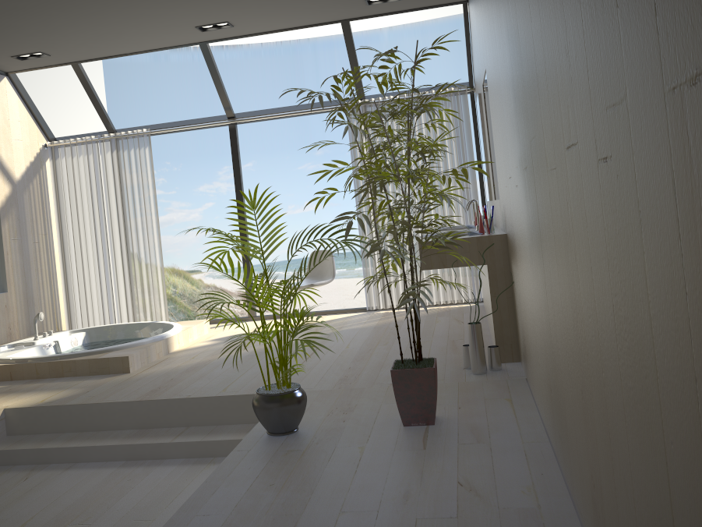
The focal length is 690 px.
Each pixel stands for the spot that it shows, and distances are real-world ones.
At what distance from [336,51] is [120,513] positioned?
15226 mm

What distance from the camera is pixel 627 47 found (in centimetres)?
98

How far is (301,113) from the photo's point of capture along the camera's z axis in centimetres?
680

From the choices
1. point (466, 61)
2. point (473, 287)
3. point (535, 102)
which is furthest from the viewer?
point (466, 61)

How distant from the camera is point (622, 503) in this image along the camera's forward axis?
144cm

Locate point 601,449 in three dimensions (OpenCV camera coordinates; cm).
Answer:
(57, 42, 162)

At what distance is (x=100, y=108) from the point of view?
7.00 meters

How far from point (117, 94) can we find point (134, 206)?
988cm

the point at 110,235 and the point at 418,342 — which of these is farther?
the point at 110,235

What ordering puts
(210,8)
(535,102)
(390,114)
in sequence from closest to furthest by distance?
(535,102) < (390,114) < (210,8)

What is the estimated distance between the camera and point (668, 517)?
3.56 ft

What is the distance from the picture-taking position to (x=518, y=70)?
2466mm

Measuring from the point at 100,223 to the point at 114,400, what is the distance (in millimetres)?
3419

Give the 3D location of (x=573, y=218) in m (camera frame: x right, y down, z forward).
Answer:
(0.52, -0.11, 1.63)

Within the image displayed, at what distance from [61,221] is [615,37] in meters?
7.18

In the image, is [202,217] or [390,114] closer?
[390,114]

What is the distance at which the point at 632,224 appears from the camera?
1078 millimetres

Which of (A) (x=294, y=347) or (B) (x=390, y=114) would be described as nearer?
(B) (x=390, y=114)

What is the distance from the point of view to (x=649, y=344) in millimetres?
1066

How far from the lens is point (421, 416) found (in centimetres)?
319

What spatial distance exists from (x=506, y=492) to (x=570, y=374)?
0.61 m

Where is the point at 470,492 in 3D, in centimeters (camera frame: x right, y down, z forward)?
(41, 78, 243)

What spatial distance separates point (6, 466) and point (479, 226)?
317 cm
